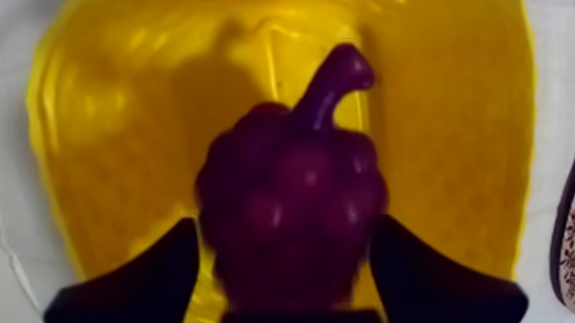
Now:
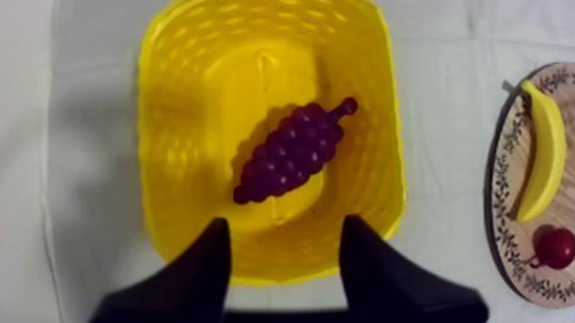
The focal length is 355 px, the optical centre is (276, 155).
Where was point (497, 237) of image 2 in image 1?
[563, 263]
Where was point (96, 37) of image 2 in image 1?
[10, 21]
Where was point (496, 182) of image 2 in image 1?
out of view
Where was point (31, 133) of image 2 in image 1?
out of view
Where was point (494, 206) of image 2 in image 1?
[568, 231]
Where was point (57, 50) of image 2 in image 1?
out of view
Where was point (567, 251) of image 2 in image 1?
out of view
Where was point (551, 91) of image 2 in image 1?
out of view
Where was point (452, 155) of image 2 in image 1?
[535, 170]
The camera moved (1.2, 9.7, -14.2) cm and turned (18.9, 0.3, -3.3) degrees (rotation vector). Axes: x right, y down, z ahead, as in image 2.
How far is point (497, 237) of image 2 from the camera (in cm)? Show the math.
Same point in image 1: (563, 263)
Lens distortion: too large to triangulate
Estimated depth ≈ 33.5 cm
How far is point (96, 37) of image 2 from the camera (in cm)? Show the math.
Same point in image 1: (10, 21)
Lens distortion: too large to triangulate
Estimated depth ≈ 37.1 cm
